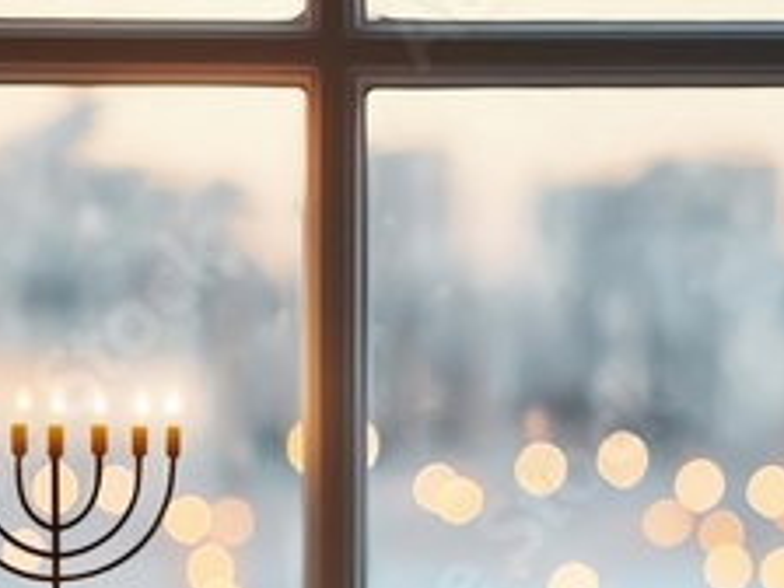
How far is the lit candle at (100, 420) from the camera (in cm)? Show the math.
Endpoints: (99, 392), (99, 457)
Actual size ≈ 7.4 cm
Apparent size = 457 − 392 = 65 px
Focal length ≈ 1890 px
Distance = focal length × actual size ÷ apparent size = 1890 × 7.4 ÷ 65 = 215.2 cm
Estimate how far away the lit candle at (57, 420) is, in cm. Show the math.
Endpoints: (57, 390), (56, 458)
Actual size ≈ 7.6 cm
Apparent size = √((57 − 56)² + (458 − 390)²) = 68 px
Distance = focal length × actual size ÷ apparent size = 1890 × 7.6 ÷ 68 = 211.2 cm
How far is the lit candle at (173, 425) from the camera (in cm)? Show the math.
Endpoints: (174, 390), (174, 459)
Actual size ≈ 7.8 cm
Apparent size = 459 − 390 = 69 px
Distance = focal length × actual size ÷ apparent size = 1890 × 7.8 ÷ 69 = 213.7 cm
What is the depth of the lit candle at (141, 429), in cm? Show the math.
Endpoints: (141, 392), (140, 458)
Actual size ≈ 7.6 cm
Apparent size = √((141 − 140)² + (458 − 392)²) = 66 px
Distance = focal length × actual size ÷ apparent size = 1890 × 7.6 ÷ 66 = 217.6 cm
